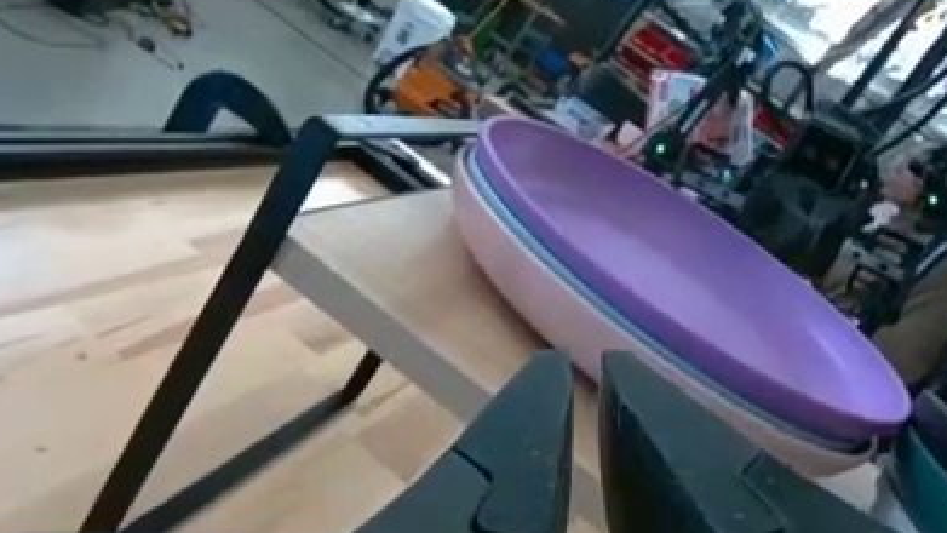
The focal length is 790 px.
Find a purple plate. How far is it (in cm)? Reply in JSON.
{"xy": [691, 279], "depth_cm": 34.3}
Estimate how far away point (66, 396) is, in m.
0.328
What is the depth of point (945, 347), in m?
1.991
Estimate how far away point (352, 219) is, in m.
0.260
